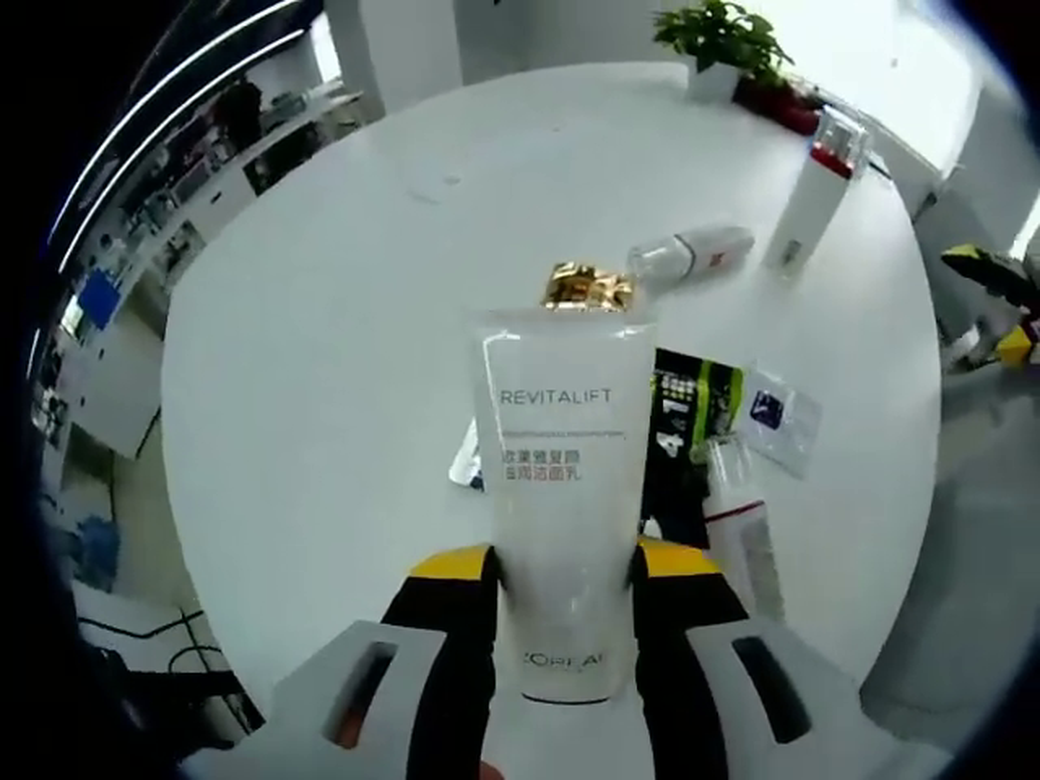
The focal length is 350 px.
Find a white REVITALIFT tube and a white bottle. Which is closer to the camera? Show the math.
White REVITALIFT tube: pixel (561, 374), depth ~ 8.2 cm
White bottle: pixel (810, 212), depth ~ 18.4 cm
Depths: 8.2 < 18.4
Answer: white REVITALIFT tube
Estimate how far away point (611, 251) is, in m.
0.263
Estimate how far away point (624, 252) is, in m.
0.262
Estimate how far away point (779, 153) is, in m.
0.412
